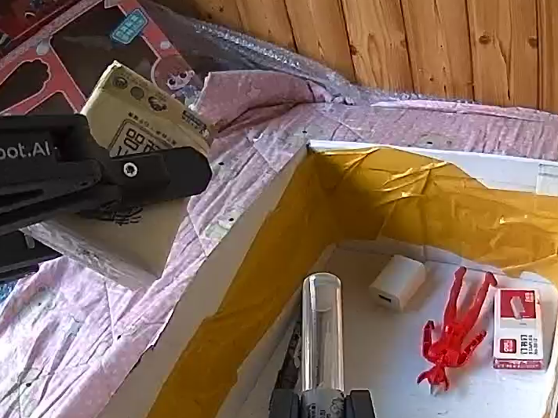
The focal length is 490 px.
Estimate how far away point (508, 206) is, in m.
0.340
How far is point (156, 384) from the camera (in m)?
0.280
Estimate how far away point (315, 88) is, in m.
0.705
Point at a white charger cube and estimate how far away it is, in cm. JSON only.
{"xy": [398, 285], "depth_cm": 39.3}
